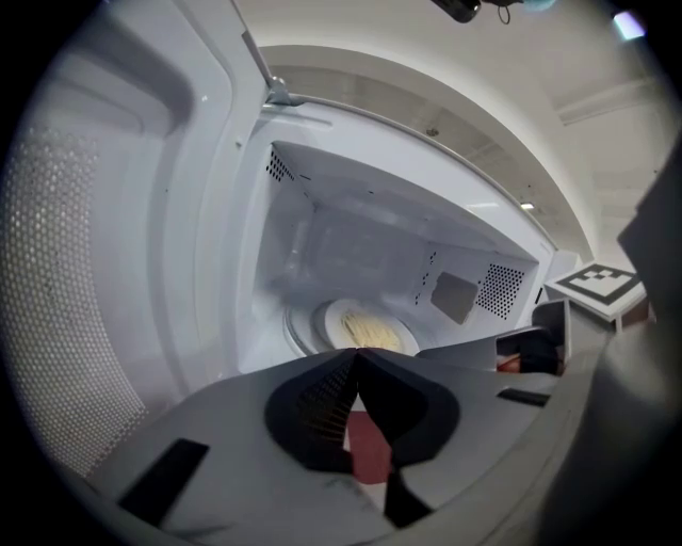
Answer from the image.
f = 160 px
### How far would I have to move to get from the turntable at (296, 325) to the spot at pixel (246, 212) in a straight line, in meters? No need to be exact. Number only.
0.13

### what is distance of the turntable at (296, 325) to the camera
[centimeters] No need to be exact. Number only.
17

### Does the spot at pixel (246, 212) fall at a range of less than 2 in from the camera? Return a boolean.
false

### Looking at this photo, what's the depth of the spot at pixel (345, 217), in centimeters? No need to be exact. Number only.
32

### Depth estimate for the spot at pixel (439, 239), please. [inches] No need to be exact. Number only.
12

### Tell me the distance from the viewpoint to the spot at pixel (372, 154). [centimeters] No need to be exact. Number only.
9

